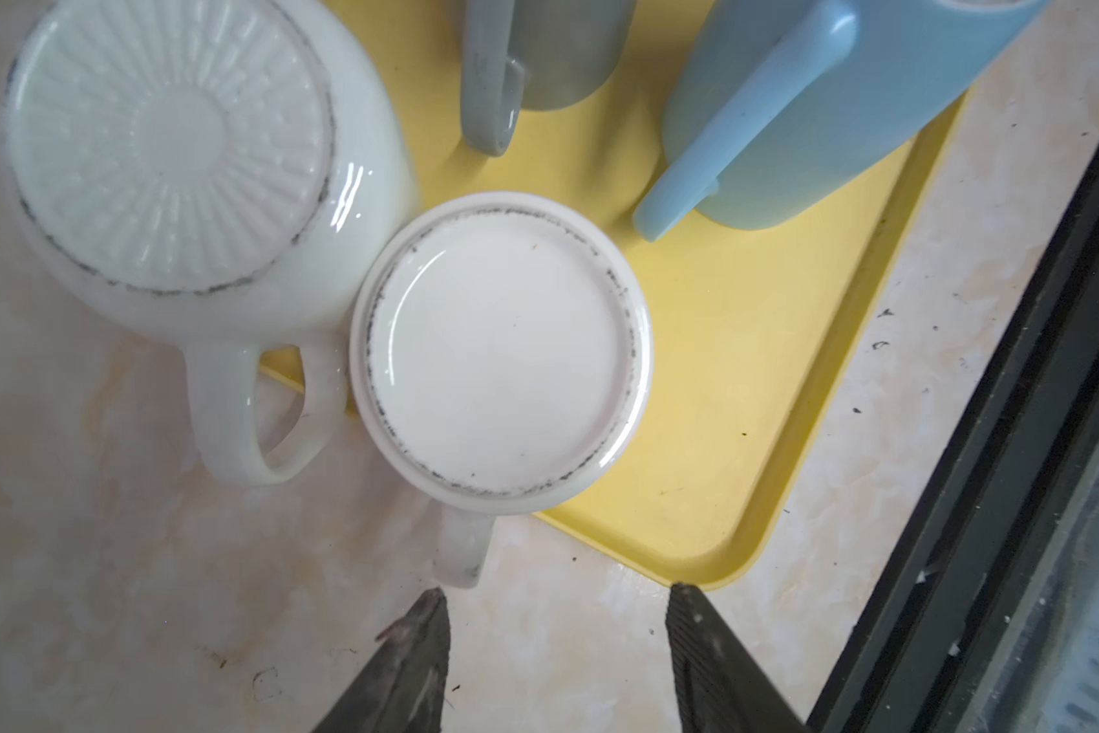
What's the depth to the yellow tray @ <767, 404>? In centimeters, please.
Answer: Depth: 20cm.
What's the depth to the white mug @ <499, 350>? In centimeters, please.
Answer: Depth: 11cm.
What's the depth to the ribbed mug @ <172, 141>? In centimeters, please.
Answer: Depth: 10cm.
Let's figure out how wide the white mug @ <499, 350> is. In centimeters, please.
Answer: Something like 8cm.
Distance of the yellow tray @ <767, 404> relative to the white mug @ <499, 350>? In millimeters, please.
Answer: approx 143mm
